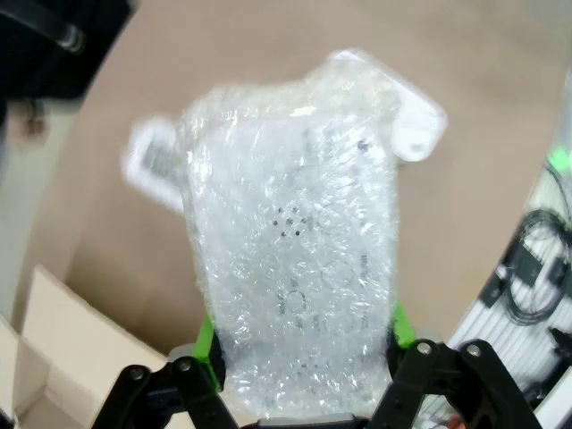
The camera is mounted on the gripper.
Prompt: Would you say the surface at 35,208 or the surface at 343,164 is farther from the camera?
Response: The surface at 35,208

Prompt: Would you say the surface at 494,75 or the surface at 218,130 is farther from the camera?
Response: The surface at 494,75

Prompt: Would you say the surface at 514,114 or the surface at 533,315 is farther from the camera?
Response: The surface at 533,315

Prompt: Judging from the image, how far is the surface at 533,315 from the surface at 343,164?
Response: 694 millimetres

